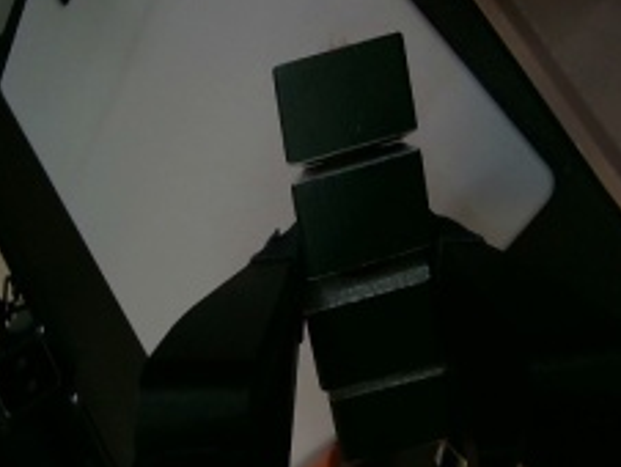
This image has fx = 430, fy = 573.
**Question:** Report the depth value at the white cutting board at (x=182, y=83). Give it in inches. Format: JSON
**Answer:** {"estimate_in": 11.9}

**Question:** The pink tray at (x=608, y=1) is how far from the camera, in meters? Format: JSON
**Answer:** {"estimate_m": 0.193}

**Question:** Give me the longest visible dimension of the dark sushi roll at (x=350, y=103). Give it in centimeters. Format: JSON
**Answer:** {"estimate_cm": 3.2}

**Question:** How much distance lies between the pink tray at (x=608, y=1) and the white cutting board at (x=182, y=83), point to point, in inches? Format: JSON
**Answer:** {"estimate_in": 10.2}

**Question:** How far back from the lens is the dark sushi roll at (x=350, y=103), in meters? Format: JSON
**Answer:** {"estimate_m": 0.105}

